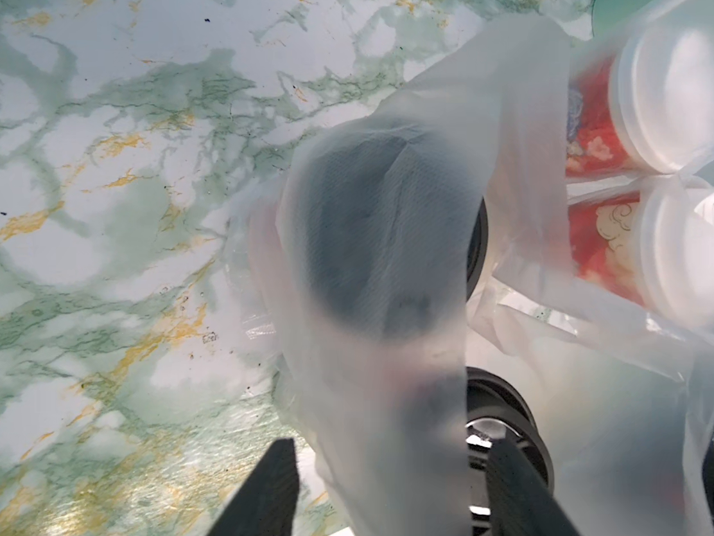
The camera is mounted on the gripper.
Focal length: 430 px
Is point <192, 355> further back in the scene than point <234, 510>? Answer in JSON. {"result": true}
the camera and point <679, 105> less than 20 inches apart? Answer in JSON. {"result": true}
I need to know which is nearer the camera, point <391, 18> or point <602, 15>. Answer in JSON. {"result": "point <391, 18>"}
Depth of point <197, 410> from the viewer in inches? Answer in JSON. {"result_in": 12.4}
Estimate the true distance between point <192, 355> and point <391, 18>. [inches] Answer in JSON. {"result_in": 11.9}
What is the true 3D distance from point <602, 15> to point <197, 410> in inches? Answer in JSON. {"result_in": 21.7}
